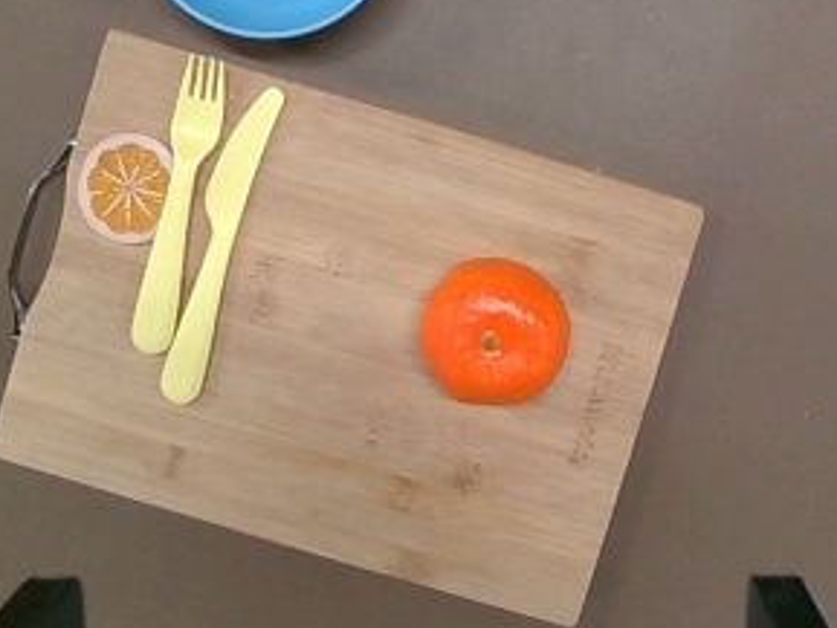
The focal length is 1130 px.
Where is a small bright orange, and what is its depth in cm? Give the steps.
Location: (496, 322)
Edges: (424, 331), (569, 331)
Apparent size = 569 - 424 = 145 px
True size ≈ 7.1 cm
Depth = focal length * true size / apparent size = 1130 * 7.1 / 145 = 55.3 cm
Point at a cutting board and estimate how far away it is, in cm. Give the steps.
Location: (322, 441)
Edges: (56, 241), (642, 422)
Apparent size = sqrt((642 - 56)^2 + (422 - 241)^2) = 613 px
True size ≈ 32.5 cm
Depth = focal length * true size / apparent size = 1130 * 32.5 / 613 = 59.9 cm
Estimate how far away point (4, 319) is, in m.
0.60
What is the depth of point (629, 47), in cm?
60.5
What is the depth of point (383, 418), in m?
0.60
